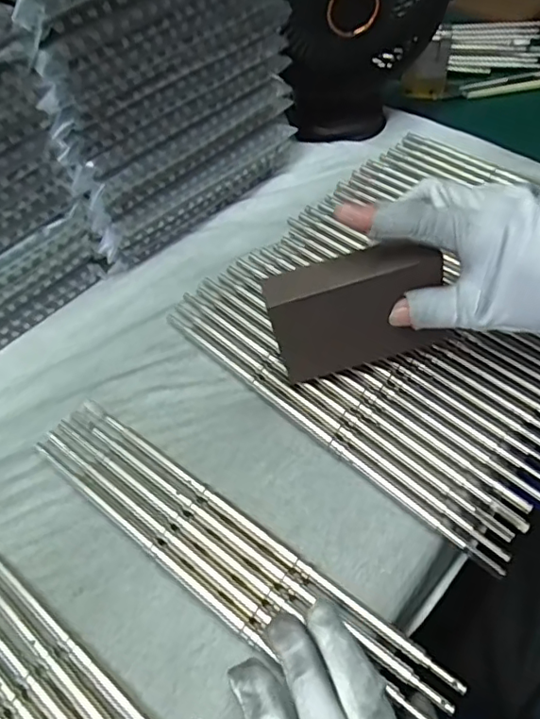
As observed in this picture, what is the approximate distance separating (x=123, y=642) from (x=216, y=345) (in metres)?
0.188

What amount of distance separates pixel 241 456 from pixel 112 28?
25.6 centimetres

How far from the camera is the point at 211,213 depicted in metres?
0.475

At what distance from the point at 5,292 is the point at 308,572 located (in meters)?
0.270

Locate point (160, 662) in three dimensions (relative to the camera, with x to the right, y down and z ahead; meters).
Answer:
(-0.054, 0.148, 0.274)

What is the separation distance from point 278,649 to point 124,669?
0.259ft

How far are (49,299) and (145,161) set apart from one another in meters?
0.124

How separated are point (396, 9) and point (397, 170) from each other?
138 millimetres

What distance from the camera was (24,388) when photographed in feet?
1.254

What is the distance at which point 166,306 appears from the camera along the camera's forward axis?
41.8 centimetres

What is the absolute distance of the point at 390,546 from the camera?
29.6 cm

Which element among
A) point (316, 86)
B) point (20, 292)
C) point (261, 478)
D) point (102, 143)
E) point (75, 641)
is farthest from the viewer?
point (316, 86)

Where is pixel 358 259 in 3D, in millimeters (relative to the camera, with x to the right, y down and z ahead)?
(49, -55, 310)

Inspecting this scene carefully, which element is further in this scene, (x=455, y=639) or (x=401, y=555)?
(x=455, y=639)

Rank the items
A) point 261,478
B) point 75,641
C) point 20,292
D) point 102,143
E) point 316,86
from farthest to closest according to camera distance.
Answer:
point 316,86 → point 20,292 → point 102,143 → point 261,478 → point 75,641

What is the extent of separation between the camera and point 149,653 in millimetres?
277

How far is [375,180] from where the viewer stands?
0.474 m

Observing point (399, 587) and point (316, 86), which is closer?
point (399, 587)

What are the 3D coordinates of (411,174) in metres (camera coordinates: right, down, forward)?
(0.119, -0.156, 0.473)

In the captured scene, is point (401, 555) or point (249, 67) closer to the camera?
point (401, 555)

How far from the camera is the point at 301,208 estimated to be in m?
0.466

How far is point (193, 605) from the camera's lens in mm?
288

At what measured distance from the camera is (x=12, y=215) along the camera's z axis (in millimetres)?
359
